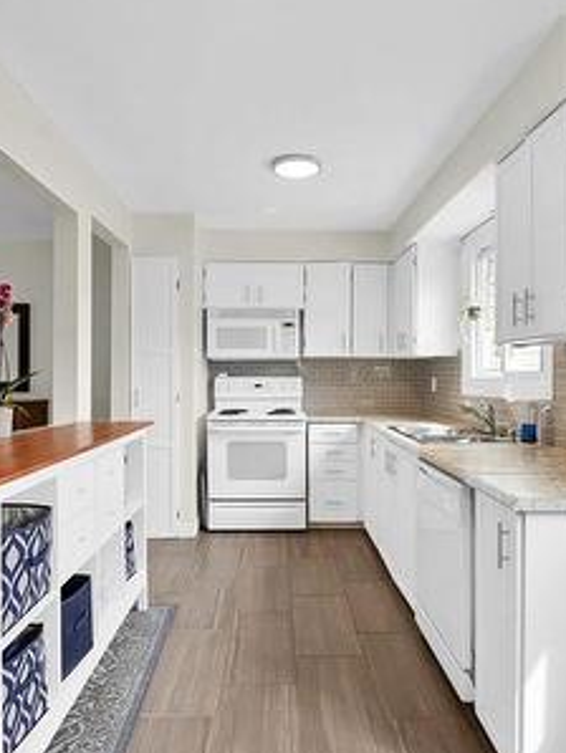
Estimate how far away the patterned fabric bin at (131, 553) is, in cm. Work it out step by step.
Endpoints: (128, 519), (130, 579)
Physical span ≈ 28.6 cm
Apparent span = sqrt((130 - 128)^2 + (579 - 519)^2) = 60 px
Focal length ≈ 640 px
Depth = focal length * physical span / apparent span = 640 * 28.6 / 60 = 305.1 cm
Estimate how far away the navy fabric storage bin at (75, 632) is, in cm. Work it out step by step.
Endpoints: (75, 574), (75, 669)
Physical span ≈ 33.0 cm
Apparent span = 669 - 574 = 95 px
Depth = focal length * physical span / apparent span = 640 * 33.0 / 95 = 222.3 cm
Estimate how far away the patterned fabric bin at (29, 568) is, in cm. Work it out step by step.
Endpoints: (9, 503), (8, 632)
Physical span ≈ 35.3 cm
Apparent span = sqrt((9 - 8)^2 + (632 - 503)^2) = 129 px
Depth = focal length * physical span / apparent span = 640 * 35.3 / 129 = 175.1 cm
